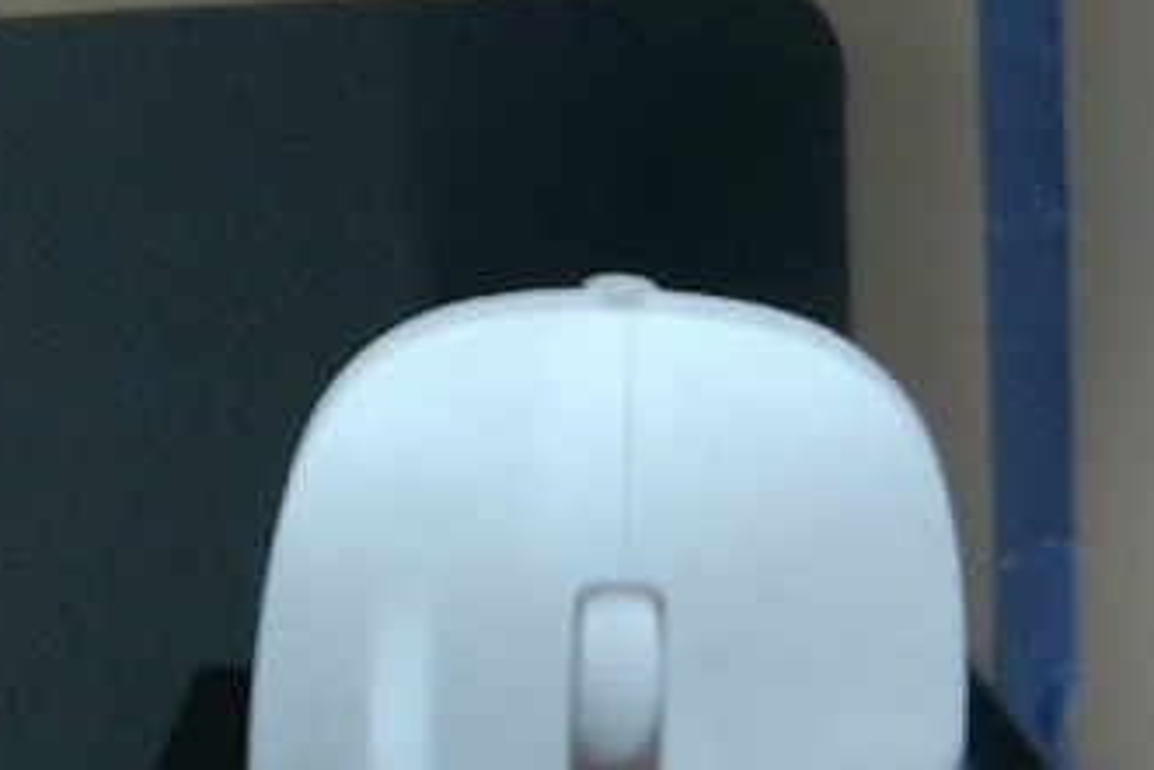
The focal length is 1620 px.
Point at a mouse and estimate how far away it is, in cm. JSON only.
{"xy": [608, 695], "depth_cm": 13.6}
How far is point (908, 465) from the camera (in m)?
0.138
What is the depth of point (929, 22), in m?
0.187
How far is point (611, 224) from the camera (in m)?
0.187
